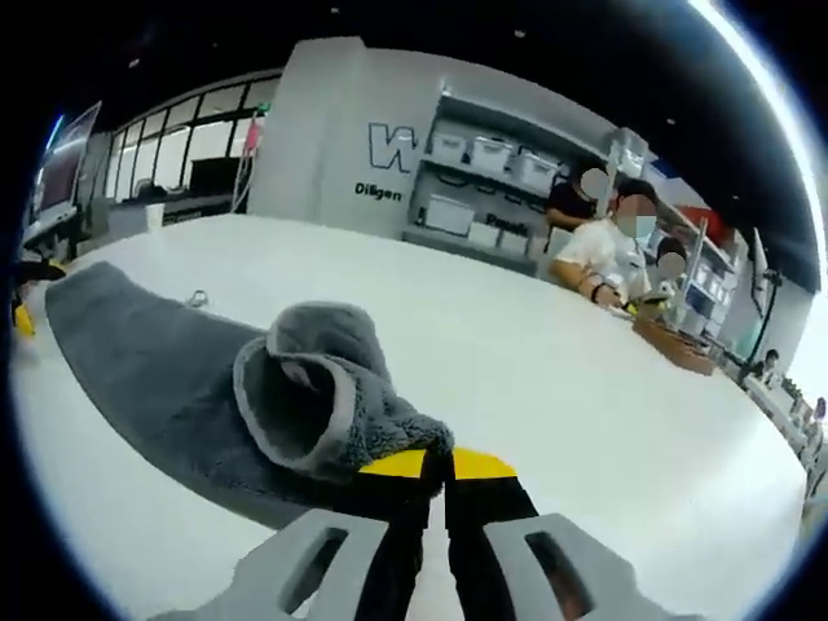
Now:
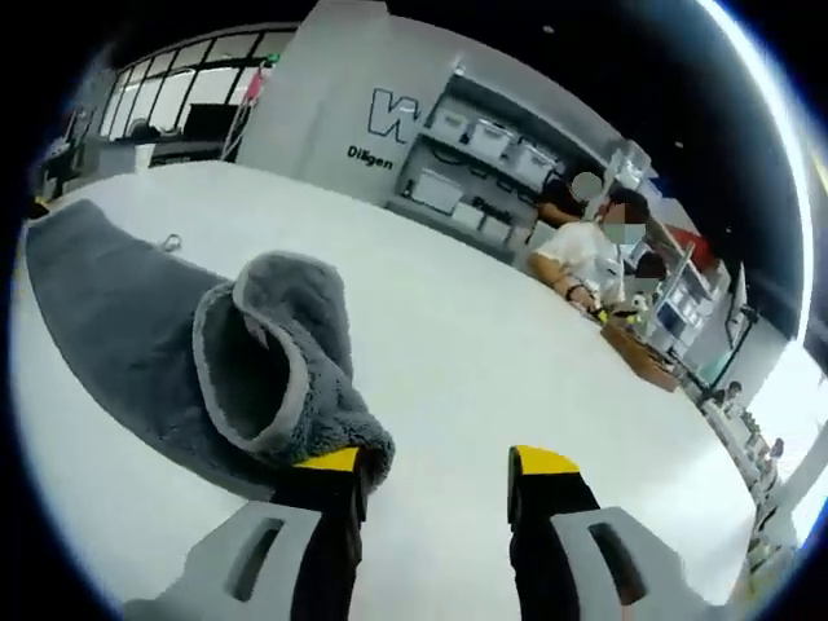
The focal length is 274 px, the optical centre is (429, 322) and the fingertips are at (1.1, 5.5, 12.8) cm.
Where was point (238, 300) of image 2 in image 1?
[273, 349]
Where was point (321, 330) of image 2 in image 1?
[358, 362]
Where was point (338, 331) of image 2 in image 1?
[375, 363]
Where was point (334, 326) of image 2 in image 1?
[370, 360]
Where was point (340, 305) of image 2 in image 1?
[373, 343]
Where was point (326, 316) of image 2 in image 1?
[361, 352]
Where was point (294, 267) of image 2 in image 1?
[321, 314]
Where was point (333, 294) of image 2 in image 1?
[364, 333]
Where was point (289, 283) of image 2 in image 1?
[319, 330]
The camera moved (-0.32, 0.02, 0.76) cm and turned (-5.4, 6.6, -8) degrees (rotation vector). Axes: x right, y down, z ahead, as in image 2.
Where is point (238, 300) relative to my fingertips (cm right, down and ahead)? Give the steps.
In image 1: (273, 349)
Lens distortion: too large to triangulate
Depth: about 13.5 cm
Right of the camera: about -11.4 cm
Down from the camera: about -1.3 cm
Offset = (right, down, depth) - fingertips = (-11.4, -1.3, 13.5) - (1.1, 5.5, 12.8) = (-12.5, -6.8, 0.7) cm
Would the fingertips close on that exact spot? no
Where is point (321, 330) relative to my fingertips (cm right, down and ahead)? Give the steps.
In image 1: (358, 362)
Lens distortion: small
Corrected for the turn = (358, 362) rotated by (5.4, -6.6, 8) degrees = (321, 324)
Parallax in y = 324 - 330 = -6 px, too small to triangulate
Depth: about 17.0 cm
Right of the camera: about -7.1 cm
Down from the camera: about 0.5 cm
Offset = (right, down, depth) - fingertips = (-7.1, 0.5, 17.0) - (1.1, 5.5, 12.8) = (-8.2, -5.0, 4.2) cm
Would the fingertips close on that exact spot? no
